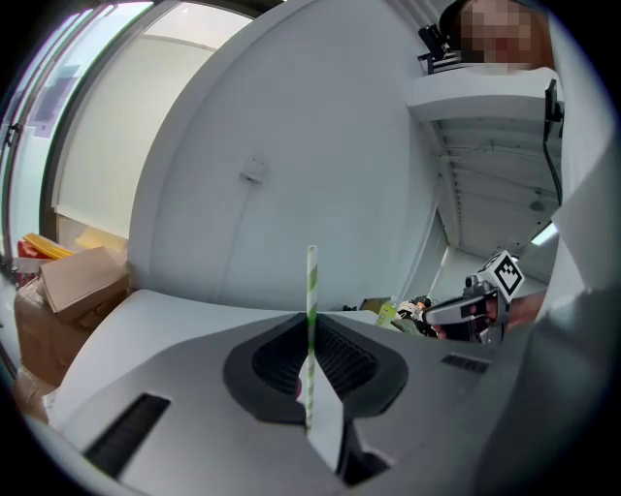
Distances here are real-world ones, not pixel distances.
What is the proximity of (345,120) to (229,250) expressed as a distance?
2.669ft

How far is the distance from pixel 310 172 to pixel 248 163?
10.02 inches

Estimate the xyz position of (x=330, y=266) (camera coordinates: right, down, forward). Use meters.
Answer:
(0.108, 0.114, 0.803)

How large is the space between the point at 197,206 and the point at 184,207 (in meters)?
0.043

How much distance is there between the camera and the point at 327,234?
2.391 ft

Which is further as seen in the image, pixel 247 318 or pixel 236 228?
pixel 236 228

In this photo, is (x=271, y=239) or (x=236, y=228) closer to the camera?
(x=236, y=228)

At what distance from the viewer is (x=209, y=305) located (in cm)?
41.7

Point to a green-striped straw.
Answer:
(310, 301)

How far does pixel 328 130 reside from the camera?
1.857ft

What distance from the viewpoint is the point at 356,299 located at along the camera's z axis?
41.98 inches

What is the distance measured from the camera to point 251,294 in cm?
59.7

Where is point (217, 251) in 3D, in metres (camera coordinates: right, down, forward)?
(-0.340, 0.018, 0.482)

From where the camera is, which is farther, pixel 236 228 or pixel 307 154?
pixel 307 154

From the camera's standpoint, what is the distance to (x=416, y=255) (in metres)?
1.603

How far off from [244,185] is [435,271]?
5.251 meters

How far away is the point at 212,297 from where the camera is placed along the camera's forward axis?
0.506m

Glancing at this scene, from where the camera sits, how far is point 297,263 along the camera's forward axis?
677mm
